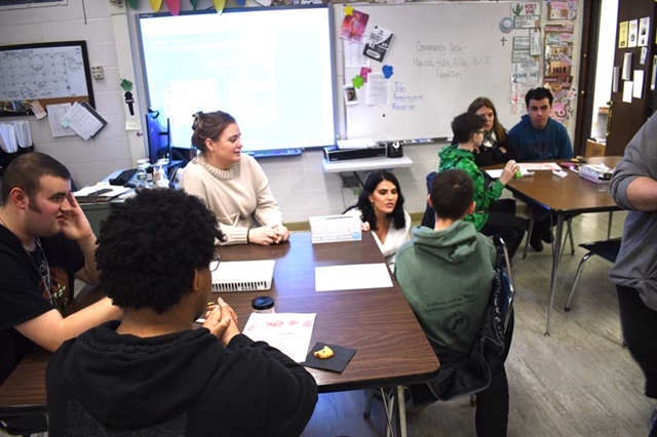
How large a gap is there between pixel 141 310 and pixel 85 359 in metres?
0.12

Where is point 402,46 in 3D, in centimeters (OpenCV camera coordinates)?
(63, -144, 430)

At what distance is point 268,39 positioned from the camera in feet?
13.8

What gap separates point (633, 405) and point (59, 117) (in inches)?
176

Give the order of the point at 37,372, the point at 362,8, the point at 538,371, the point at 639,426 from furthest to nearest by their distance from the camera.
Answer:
the point at 362,8, the point at 538,371, the point at 639,426, the point at 37,372

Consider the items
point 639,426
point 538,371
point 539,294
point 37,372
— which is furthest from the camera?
point 539,294

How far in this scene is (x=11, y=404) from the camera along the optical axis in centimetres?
121

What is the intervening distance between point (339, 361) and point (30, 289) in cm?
84

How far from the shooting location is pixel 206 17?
13.5 feet

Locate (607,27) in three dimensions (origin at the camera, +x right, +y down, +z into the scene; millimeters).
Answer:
(3256, -2236, 5984)

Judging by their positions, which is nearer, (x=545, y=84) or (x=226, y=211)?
(x=226, y=211)

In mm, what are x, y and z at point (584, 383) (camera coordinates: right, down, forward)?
(1180, 759, 2359)

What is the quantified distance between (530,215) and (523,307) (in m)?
1.17

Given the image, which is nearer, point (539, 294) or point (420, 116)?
point (539, 294)

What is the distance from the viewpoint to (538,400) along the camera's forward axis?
2.26m

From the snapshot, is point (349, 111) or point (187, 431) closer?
point (187, 431)

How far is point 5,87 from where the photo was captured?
422 centimetres

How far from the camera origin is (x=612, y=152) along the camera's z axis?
5090mm

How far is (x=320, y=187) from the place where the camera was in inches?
183

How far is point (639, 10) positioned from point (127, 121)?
4.59 m

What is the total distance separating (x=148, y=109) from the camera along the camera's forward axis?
14.2 feet

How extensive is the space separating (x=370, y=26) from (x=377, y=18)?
81 millimetres

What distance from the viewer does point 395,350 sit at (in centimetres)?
135
